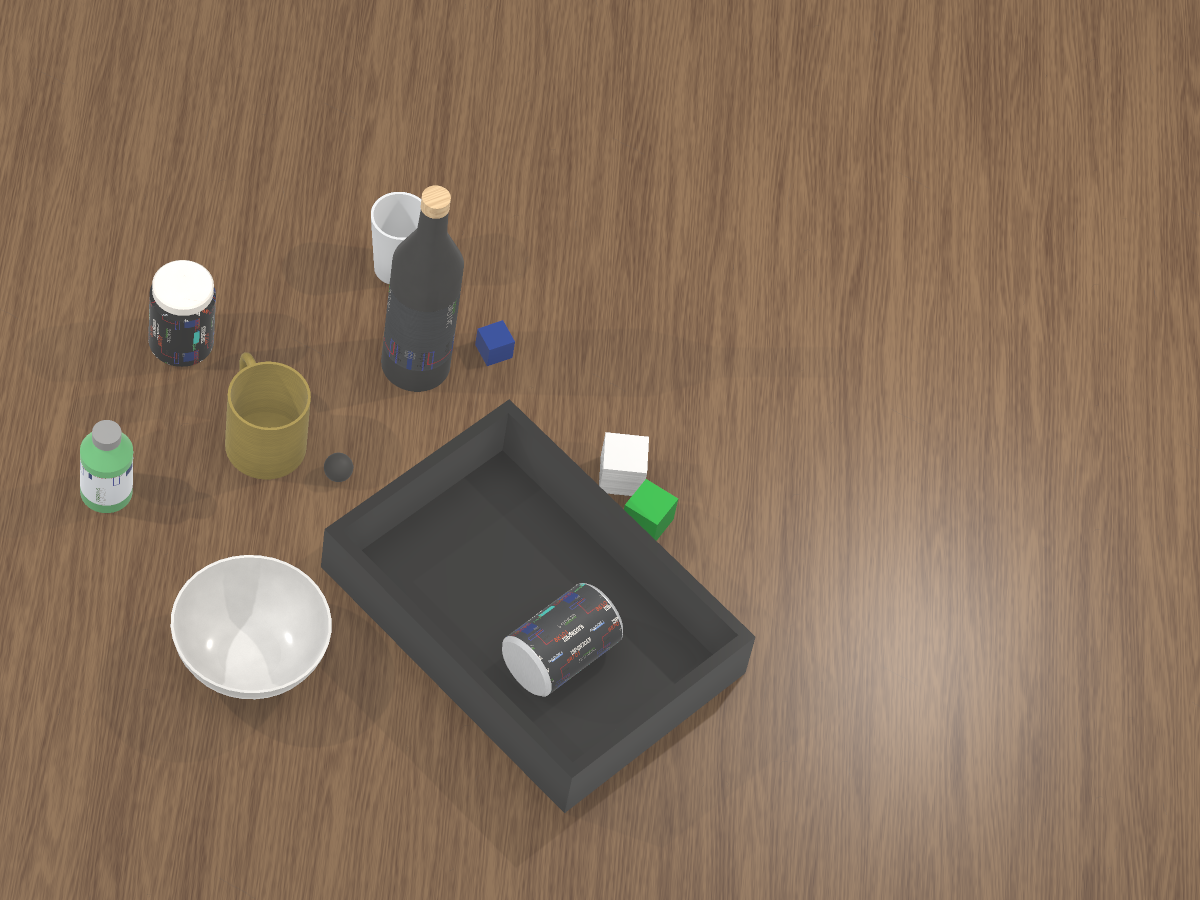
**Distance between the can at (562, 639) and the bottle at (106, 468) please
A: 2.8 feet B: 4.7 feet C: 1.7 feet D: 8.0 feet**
C

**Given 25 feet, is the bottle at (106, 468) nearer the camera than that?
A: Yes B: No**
A

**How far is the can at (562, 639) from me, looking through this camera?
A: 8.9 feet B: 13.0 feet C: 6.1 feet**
B

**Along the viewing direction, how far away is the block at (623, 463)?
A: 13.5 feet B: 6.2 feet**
A

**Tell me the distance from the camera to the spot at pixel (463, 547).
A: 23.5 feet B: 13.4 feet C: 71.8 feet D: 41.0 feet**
B

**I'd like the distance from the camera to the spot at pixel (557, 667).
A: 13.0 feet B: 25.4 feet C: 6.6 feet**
A

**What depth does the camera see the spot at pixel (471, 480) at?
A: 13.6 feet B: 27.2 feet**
A

